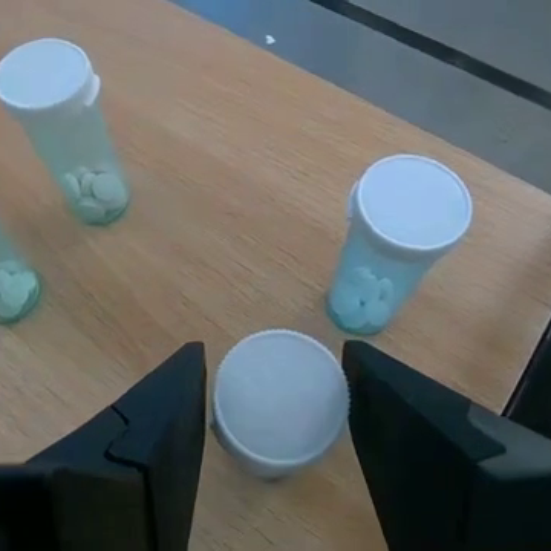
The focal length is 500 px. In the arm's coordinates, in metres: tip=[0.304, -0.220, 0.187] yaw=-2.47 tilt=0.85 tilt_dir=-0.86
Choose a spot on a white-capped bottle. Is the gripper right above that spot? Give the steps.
White-capped bottle: at (279, 401)
Spot straight below the gripper: (282, 360)
Gap right in the image ≈ -0.002 m
Gap up in the image ≈ -0.012 m
Image right, in the arm's axes = (cos(yaw), sin(yaw)) = (cos(-2.47), sin(-2.47)) = (-0.783, -0.622)
Image up, in the arm's axes = (-sin(yaw), cos(yaw)) = (0.622, -0.783)
Move = gap right × image right + gap up × image up = -0.002 × (-0.783, -0.622) + (-0.012) × (0.622, -0.783) = (-0.006, 0.011) m
Goal = tip + move = (0.304, -0.220) + (-0.006, 0.011) = (0.298, -0.209) m
Distance to move = √((-0.006)² + 0.011²) = 0.013 m
Lined up (within 0.02 m)? 0.013 < 0.02, so yes
